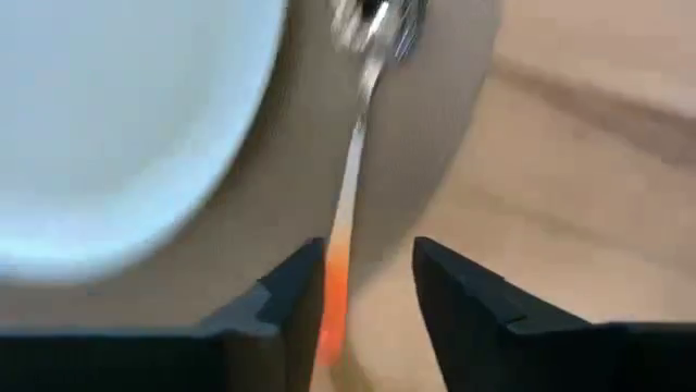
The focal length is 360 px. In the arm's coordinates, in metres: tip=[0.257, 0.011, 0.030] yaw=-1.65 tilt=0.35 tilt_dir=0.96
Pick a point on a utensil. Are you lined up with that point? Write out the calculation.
Utensil: at (350, 207)
Spot straight below the gripper: (400, 226)
Error right in the image ≈ -0.021 m
Error up in the image ≈ 0.006 m
Image right, in the arm's axes = (cos(yaw), sin(yaw)) = (cos(-1.65), sin(-1.65)) = (-0.079, -0.997)
Image up, in the arm's axes = (-sin(yaw), cos(yaw)) = (0.997, -0.079)
Move = error right × image right + error up × image up = -0.021 × (-0.079, -0.997) + 0.006 × (0.997, -0.079) = (0.008, 0.020) m
New position = tip + move = (0.257, 0.011) + (0.008, 0.020) = (0.265, 0.031) m
Distance to move = √(0.008² + 0.020²) = 0.022 m
Lined up (within 0.02 m)? 0.022 ≥ 0.02, so no
